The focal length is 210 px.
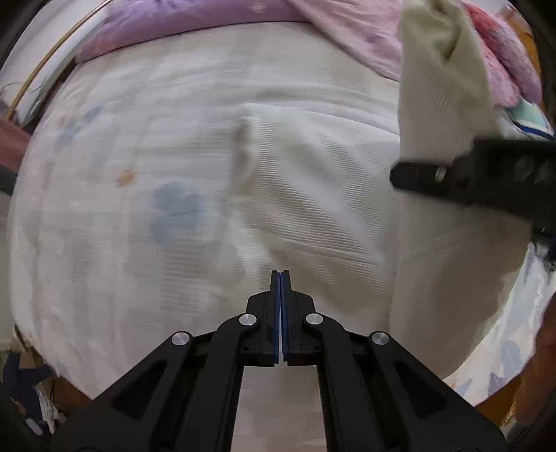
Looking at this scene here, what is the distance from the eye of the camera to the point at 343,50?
10.37 inches

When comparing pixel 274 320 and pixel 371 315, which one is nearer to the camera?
pixel 274 320

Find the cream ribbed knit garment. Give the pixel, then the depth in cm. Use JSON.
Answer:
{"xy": [323, 194], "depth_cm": 18.4}

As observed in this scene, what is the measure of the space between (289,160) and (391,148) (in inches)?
4.54

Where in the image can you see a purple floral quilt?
(194, 21)

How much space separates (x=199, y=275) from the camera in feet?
0.611

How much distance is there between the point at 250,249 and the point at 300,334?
120 mm

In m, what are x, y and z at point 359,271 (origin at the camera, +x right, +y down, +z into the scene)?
(0.068, 0.040, 0.169)

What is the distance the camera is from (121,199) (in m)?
0.198

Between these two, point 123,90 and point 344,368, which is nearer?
point 344,368

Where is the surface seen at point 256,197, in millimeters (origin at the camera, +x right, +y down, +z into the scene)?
(-22, -25, 197)

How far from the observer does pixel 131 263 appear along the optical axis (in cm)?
18.5

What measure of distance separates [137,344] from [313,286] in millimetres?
202

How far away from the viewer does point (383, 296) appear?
6.55 inches

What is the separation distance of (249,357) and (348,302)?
0.128 metres

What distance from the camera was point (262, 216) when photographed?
0.623 ft

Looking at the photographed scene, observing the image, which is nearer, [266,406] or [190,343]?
[190,343]

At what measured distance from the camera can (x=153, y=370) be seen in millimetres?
50

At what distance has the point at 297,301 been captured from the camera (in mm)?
92
